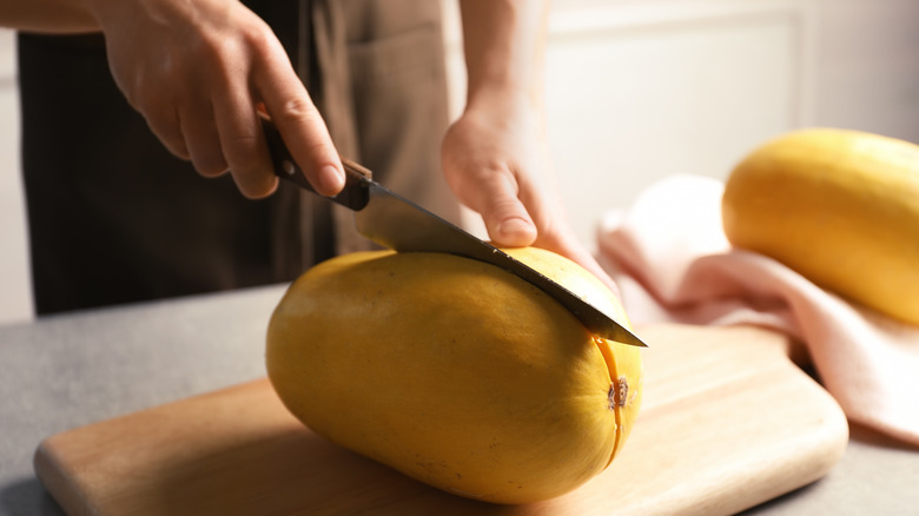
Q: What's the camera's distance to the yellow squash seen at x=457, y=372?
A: 67.6 centimeters
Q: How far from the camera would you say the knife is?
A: 74.6 centimeters
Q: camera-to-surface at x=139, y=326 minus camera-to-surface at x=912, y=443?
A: 24.7 centimeters
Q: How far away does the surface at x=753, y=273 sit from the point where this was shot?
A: 97.5 centimeters
